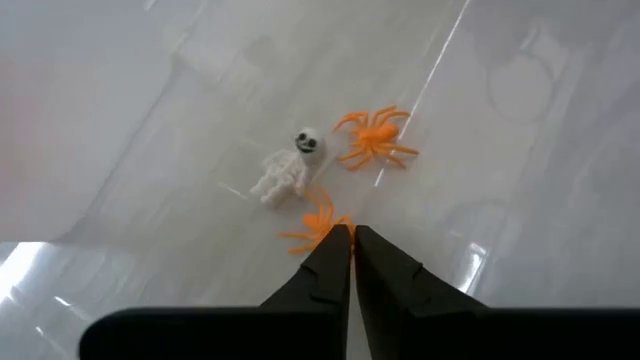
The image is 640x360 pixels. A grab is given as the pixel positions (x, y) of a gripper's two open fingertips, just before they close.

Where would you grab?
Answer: [[271, 134], [321, 217]]

